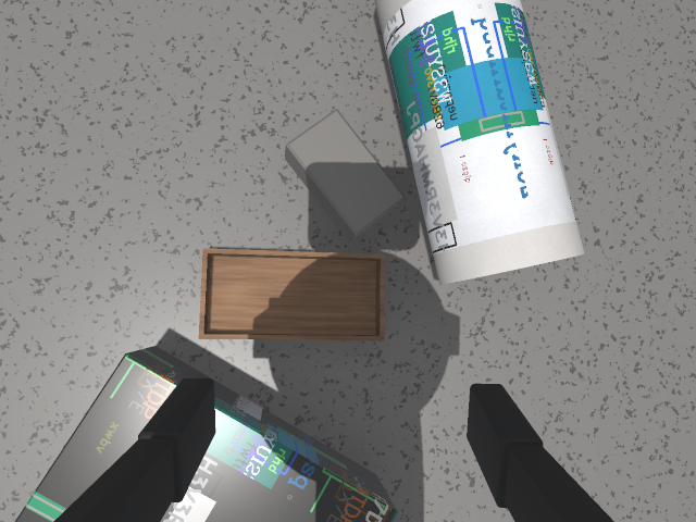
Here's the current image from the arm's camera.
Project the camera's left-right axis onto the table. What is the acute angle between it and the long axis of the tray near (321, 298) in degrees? 1 degree.
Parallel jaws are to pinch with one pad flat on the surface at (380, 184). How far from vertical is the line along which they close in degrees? 0 degrees.
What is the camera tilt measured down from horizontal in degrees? 80 degrees.
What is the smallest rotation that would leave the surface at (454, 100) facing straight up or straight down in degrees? 36 degrees.
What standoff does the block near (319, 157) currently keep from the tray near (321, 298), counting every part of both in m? 0.007 m.
